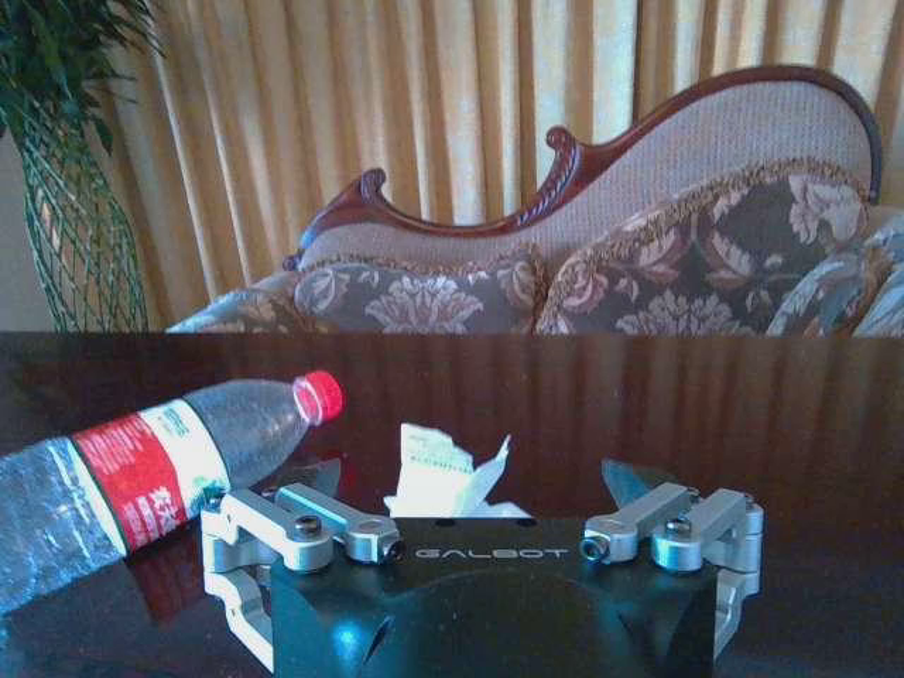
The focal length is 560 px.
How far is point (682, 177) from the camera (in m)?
1.441
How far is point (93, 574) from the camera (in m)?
0.271
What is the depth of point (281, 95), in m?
2.193
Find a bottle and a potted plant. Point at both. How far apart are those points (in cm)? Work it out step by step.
Bottle: pixel (89, 495), depth ≈ 25.8 cm
Potted plant: pixel (54, 41), depth ≈ 152.9 cm
Offset across the image ≈ 129.8 cm
Depth offset = 152.9 - 25.8 = 127.1 cm
Distance = √(offset across the image² + depth offset²) = √(129.8² + 127.1²) = 181.7 cm
